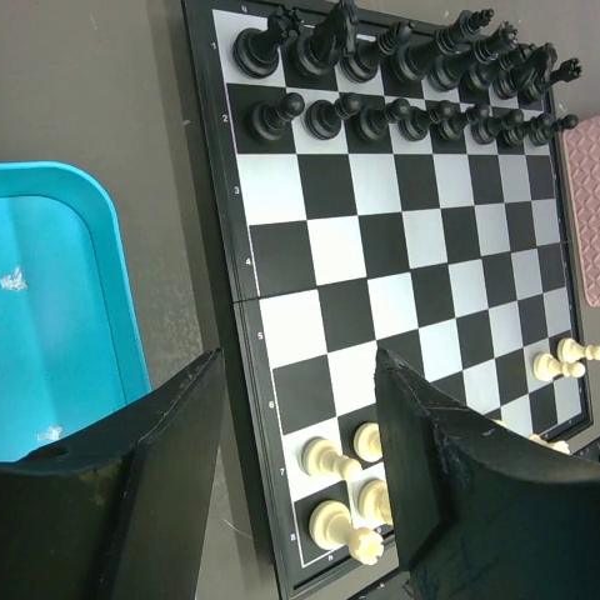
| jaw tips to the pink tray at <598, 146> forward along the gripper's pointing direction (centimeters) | 29.4 |
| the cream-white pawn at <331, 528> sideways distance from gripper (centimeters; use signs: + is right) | 1.8 |
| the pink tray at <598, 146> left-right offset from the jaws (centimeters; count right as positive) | 26.0 |
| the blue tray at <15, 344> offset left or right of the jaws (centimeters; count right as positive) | -11.7 |
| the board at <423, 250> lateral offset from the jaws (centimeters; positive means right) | 7.8 |
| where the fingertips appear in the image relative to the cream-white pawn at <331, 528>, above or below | above |
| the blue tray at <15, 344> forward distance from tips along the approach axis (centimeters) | 3.3 |
